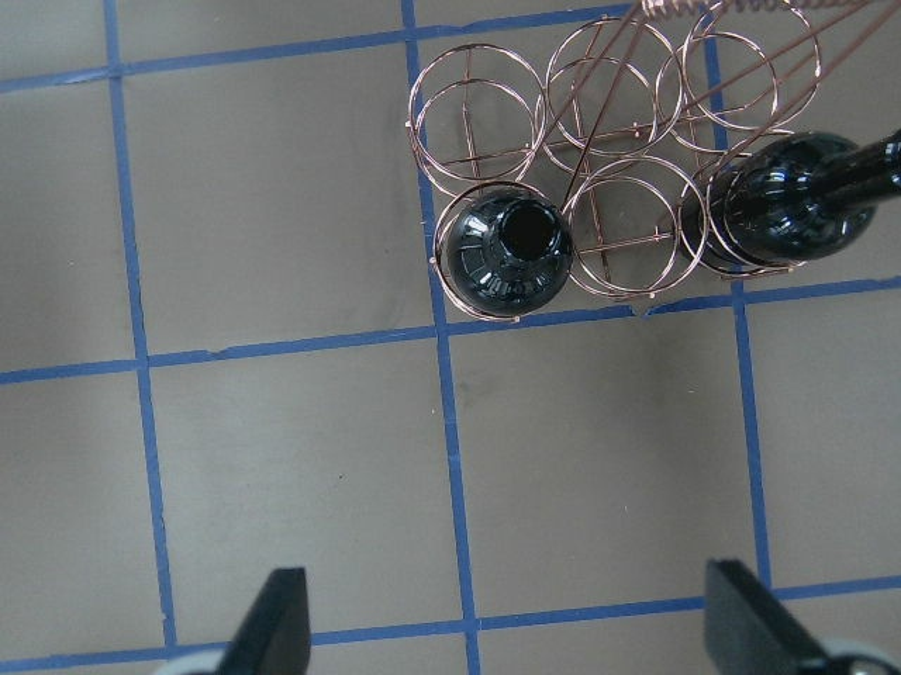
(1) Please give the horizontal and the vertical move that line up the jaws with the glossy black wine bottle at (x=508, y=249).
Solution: right: 1.0 cm, up: 8.5 cm
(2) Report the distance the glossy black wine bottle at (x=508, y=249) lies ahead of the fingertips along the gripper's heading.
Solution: about 11.6 cm
